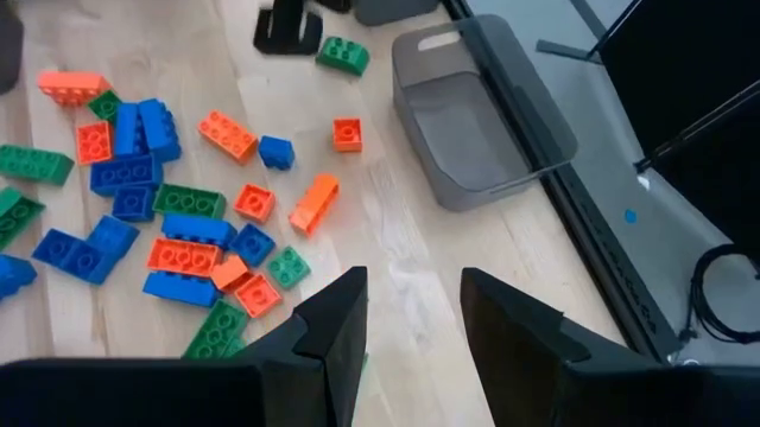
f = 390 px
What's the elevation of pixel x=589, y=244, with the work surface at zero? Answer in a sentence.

Pixel x=589, y=244 is 0.6 inches above the work surface.

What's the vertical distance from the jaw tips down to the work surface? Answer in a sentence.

The fingertips are 11.6 inches off the work surface.

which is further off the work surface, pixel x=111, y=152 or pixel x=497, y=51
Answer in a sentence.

Of pixel x=111, y=152 and pixel x=497, y=51, pixel x=497, y=51 is higher.

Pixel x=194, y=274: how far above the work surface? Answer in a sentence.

Measured up from the work surface, pixel x=194, y=274 is at 1.0 inches.

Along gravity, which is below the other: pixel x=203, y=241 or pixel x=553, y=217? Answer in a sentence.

The one that's lower is pixel x=553, y=217.

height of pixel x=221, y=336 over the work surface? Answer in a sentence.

Relative to the work surface, the height of pixel x=221, y=336 is 0.9 inches.

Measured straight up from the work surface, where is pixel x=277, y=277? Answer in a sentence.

Pixel x=277, y=277 is 0.7 inches above the work surface.

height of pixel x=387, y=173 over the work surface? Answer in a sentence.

Relative to the work surface, the height of pixel x=387, y=173 is 0.0 inches.

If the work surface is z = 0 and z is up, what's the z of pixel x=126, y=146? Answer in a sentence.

Relative to the work surface, the height of pixel x=126, y=146 is 1.3 inches.

